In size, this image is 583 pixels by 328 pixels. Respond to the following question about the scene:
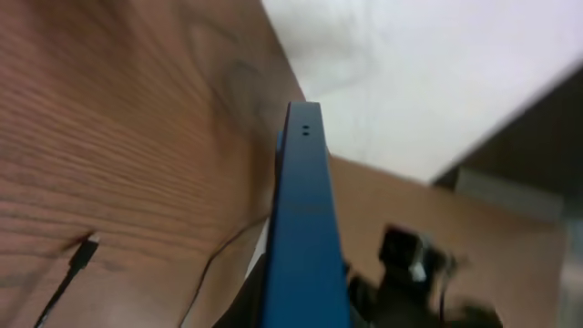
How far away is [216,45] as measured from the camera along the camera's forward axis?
12.92 inches

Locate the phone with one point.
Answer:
[305, 227]

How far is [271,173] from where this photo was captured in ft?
2.040

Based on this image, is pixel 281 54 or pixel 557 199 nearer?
pixel 281 54

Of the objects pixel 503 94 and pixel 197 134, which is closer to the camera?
pixel 197 134

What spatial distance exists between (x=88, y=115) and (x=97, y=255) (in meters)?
0.131

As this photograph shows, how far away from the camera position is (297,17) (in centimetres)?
38.9

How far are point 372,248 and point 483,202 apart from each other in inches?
15.11

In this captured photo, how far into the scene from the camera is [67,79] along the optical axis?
197mm

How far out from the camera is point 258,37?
0.405m

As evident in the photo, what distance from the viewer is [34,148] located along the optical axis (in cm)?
19.2

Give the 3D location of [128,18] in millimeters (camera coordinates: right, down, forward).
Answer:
(-126, -111, 224)

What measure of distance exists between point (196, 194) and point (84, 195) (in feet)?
0.508

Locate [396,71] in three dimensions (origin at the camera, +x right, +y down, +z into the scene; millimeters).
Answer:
(151, -136, 431)

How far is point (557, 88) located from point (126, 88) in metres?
0.479

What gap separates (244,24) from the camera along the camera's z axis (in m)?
0.366

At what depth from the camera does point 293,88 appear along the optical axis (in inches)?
23.24
